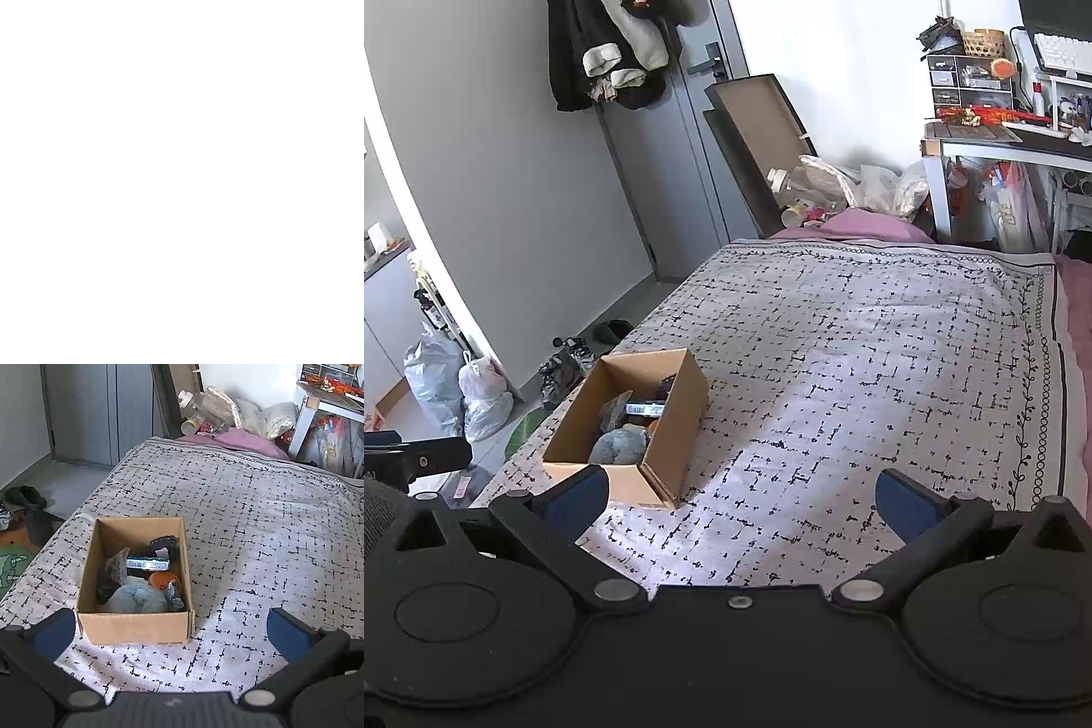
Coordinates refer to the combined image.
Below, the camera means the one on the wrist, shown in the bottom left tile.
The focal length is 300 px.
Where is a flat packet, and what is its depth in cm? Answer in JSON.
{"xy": [147, 563], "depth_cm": 49.8}
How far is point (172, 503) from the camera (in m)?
0.71
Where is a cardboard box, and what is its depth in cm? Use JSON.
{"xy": [132, 627], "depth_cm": 39.3}
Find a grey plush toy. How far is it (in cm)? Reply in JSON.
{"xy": [138, 597], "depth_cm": 43.2}
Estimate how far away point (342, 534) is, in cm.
62.9
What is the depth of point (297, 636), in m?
0.10
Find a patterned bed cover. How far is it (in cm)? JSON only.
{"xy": [256, 520], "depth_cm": 65.9}
